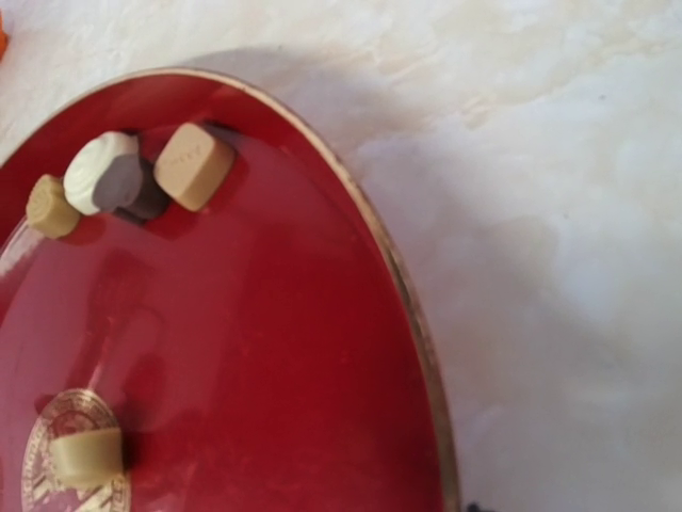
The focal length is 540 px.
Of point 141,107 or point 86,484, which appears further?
point 141,107

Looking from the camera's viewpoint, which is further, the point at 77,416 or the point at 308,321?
the point at 77,416

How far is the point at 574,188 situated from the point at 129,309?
151 mm

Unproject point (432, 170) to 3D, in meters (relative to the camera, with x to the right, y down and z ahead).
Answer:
(0.026, -0.023, 0.142)

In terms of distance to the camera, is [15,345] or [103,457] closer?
[103,457]

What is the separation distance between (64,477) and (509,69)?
0.577ft

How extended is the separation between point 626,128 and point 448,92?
5.0cm

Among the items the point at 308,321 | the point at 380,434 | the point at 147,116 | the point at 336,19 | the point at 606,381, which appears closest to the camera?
the point at 606,381

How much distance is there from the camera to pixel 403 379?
126 mm

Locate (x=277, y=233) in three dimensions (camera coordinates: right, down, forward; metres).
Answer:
(-0.017, -0.007, 0.162)

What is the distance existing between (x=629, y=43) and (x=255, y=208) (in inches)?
4.60

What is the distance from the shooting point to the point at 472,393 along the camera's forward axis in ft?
0.392

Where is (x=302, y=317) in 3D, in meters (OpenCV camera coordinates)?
(-0.009, 0.017, 0.149)

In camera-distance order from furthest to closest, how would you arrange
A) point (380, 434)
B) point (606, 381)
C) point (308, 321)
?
point (308, 321)
point (380, 434)
point (606, 381)

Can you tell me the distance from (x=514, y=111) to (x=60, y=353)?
0.187 meters

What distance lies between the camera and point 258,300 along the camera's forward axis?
0.521 ft

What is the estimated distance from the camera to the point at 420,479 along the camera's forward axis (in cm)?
11.6

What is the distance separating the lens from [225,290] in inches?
6.56

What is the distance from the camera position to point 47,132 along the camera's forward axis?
0.220 metres

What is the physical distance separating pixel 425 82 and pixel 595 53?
0.048 m

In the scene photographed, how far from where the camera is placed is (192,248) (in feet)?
0.589

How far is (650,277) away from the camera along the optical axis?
10.6 centimetres

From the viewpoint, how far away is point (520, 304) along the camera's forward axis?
120 mm
